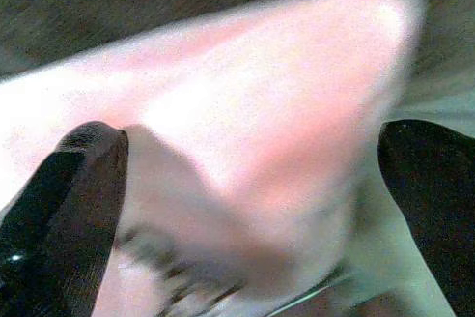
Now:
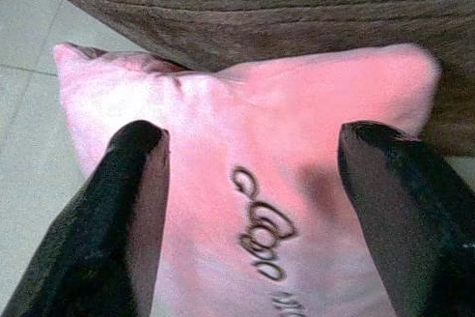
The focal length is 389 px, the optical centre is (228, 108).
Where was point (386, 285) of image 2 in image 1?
on the gripper
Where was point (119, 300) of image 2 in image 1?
on the gripper
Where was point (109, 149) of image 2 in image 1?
on the gripper
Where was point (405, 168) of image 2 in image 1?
on the gripper
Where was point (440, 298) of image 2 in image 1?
on the gripper
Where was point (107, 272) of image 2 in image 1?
on the gripper
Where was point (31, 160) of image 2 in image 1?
out of view
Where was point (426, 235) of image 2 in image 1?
on the gripper
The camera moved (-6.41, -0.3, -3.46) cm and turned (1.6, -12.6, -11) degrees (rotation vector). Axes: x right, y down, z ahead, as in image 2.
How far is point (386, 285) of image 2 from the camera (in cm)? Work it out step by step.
Same point in image 1: it moves with the camera, so can't triangulate
Depth by eye ≈ 8.2 cm
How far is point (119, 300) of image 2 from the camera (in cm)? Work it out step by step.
Same point in image 1: it moves with the camera, so can't triangulate
Depth by eye ≈ 6.2 cm
